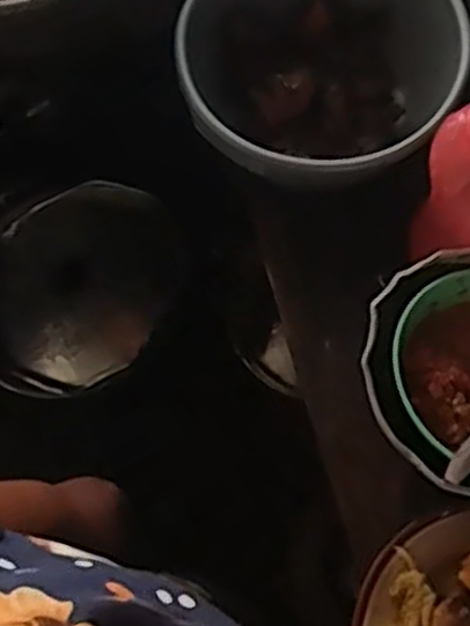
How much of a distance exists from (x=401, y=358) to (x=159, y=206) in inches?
33.01

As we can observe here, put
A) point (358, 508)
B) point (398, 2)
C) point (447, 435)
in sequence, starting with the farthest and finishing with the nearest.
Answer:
point (398, 2)
point (358, 508)
point (447, 435)

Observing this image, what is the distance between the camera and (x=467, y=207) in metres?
0.563

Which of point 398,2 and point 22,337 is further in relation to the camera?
point 22,337

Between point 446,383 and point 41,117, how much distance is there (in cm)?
107.9

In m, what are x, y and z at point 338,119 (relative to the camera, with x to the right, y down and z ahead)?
(0.095, -0.177, 0.758)

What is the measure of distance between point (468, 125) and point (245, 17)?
0.323 metres

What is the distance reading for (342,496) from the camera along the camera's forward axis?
68.4 centimetres

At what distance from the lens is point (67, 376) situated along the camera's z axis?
51.49 inches

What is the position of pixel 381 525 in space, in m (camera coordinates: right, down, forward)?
(0.113, 0.163, 0.664)

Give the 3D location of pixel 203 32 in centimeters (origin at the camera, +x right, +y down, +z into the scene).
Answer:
(-3.0, -26.6, 78.1)

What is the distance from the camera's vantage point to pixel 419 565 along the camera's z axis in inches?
24.24

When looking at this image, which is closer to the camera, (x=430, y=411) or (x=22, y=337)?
(x=430, y=411)

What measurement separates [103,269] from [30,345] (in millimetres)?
163

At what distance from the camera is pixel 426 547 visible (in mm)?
620

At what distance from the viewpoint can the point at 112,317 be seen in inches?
51.33

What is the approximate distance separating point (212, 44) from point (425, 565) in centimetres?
49.8

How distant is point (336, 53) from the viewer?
79.2 centimetres

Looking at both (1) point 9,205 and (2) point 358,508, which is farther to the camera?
(1) point 9,205

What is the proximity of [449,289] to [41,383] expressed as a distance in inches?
32.90

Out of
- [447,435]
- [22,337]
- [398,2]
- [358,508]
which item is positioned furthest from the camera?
[22,337]

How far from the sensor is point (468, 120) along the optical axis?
533 millimetres

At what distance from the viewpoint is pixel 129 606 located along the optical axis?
1.031ft
